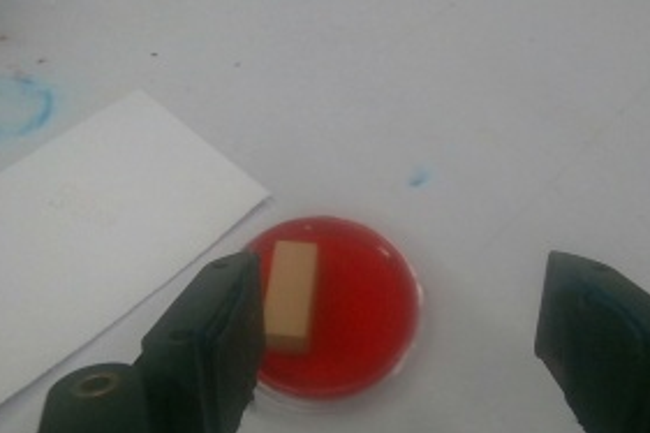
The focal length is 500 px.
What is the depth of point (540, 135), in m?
0.260
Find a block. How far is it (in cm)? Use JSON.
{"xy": [290, 302], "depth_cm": 16.8}
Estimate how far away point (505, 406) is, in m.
0.194
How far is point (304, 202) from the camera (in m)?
0.231
